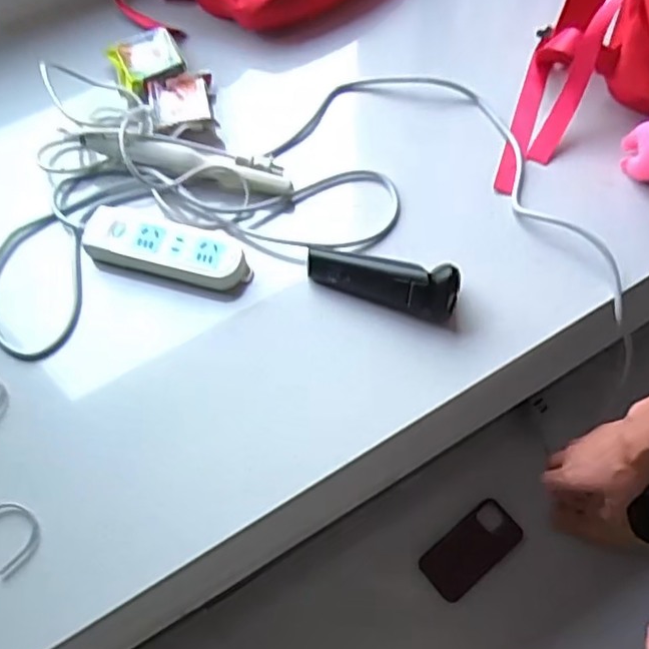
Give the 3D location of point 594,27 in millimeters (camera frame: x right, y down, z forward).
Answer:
(289, -317, 667)

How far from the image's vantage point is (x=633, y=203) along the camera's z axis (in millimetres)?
688

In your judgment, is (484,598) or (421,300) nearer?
(421,300)

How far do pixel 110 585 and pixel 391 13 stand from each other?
0.825 meters

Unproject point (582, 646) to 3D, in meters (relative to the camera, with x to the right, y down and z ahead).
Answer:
(0.386, 0.482, 0.908)

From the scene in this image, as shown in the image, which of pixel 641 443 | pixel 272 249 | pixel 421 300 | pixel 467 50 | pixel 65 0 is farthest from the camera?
pixel 467 50

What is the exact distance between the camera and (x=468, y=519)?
0.969 meters

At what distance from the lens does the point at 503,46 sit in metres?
0.987

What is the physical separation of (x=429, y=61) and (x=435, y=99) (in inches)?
10.56

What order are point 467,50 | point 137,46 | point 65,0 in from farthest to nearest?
point 467,50 → point 65,0 → point 137,46

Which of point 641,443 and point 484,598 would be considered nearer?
point 641,443

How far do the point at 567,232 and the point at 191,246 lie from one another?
39.5cm

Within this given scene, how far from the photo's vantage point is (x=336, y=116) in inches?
30.50

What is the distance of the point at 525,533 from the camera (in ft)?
3.151

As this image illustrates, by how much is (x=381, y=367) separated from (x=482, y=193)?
26.1 cm

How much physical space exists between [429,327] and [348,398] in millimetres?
111

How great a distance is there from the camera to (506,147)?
715mm

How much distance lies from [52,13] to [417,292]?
0.690 meters

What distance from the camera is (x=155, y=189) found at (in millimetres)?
679

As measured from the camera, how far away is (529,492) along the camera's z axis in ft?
3.186

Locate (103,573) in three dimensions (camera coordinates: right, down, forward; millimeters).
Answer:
(-193, 218, 537)

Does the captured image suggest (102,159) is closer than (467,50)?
Yes

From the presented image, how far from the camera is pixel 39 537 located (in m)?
0.548
